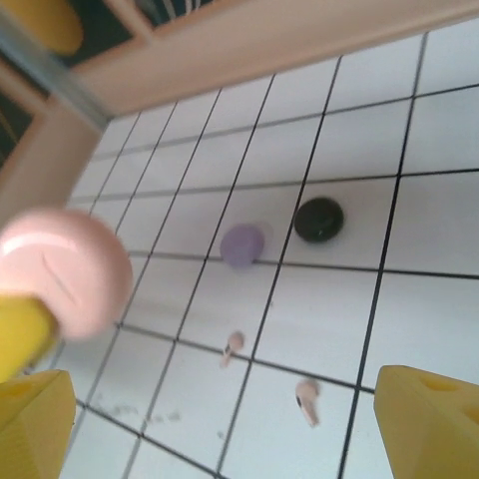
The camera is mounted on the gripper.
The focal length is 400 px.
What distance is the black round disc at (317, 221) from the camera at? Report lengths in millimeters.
378
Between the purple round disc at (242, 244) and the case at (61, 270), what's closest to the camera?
case
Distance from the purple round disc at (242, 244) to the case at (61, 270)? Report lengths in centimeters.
30.5
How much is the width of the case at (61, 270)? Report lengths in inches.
1.3
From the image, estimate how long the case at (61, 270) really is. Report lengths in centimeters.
4.7
